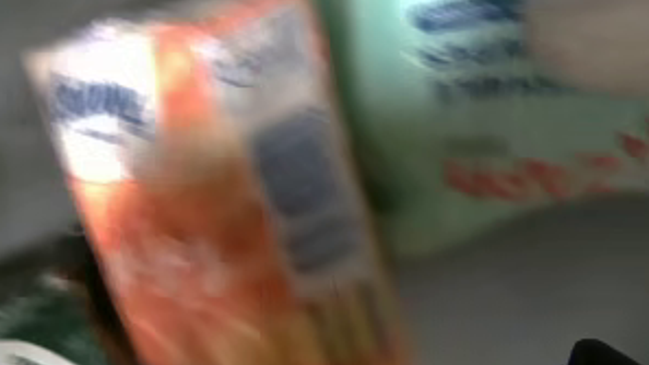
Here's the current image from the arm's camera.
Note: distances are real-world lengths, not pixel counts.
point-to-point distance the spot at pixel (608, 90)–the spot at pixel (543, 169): 1.8 cm
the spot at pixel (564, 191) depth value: 13.6 cm
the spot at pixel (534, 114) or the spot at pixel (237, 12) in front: the spot at pixel (237, 12)
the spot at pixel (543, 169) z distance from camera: 13.4 cm
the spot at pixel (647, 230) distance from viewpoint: 17.4 cm
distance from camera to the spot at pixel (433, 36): 12.7 cm
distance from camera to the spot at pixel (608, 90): 13.1 cm
